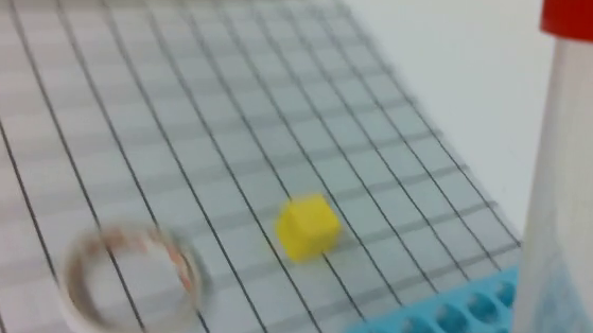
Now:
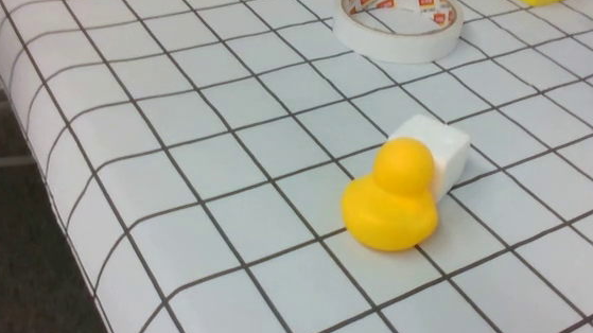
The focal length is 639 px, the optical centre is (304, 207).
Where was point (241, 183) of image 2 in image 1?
out of view
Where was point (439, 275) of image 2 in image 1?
out of view
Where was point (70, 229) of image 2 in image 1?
out of view
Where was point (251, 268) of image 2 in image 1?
out of view
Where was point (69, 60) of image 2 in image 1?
out of view
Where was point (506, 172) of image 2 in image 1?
out of view
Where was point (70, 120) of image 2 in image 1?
out of view
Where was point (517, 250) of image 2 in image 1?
out of view
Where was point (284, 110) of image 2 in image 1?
out of view
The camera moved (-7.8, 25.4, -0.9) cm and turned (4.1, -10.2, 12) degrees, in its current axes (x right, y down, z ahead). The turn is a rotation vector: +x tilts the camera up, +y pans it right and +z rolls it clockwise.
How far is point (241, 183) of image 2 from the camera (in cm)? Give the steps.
Same point in image 1: out of view, so can't triangulate
Estimated depth ≈ 32.4 cm
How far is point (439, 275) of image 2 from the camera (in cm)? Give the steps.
Same point in image 1: out of view, so can't triangulate
Estimated depth ≈ 29.1 cm
